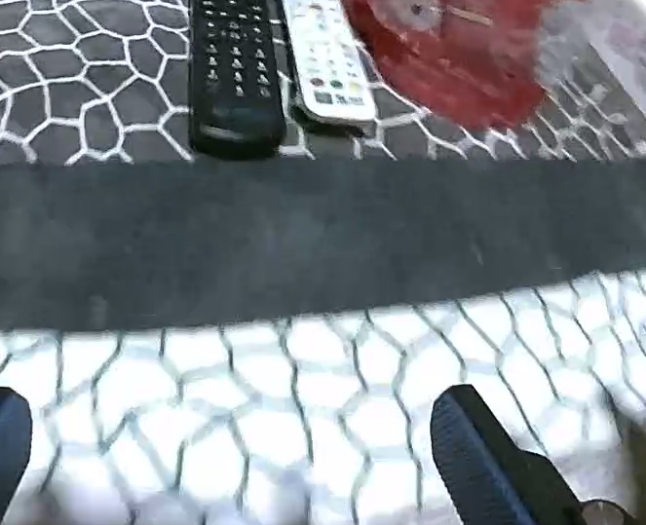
### For my depth test, please say which of the white remote at <322, 51> and point <319, 369> is the farther object. Return JSON.
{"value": "white remote at <322, 51>"}

### Could you tell me how far apart the black remote at <231, 51> and the white remote at <322, 51> really are? I need it in metres. No need to be exact. Return JSON.
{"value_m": 0.06}

### So which is further, the patterned cloth at <78, 51> or point <638, 153>? Return JSON.
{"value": "point <638, 153>"}

### Which one is more in the foreground, the black remote at <231, 51> or point <201, 366>? Return JSON.
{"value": "point <201, 366>"}

### Could you work out the distance between the patterned cloth at <78, 51> and point <536, 277>? I need it in metres. No need to be exact. Return JSON.
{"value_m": 0.29}

### For this image, determine the depth of point <425, 128>. I need it in metres. No need to be exact. Return JSON.
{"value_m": 0.35}

### From this vantage point, how far off is point <600, 68>? I need it in metres. No need to be exact. Return JSON.
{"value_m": 0.44}

### How far away from the viewer does point <536, 277> sit? I need it in metres. No need to be exact. Return JSON.
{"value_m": 0.32}

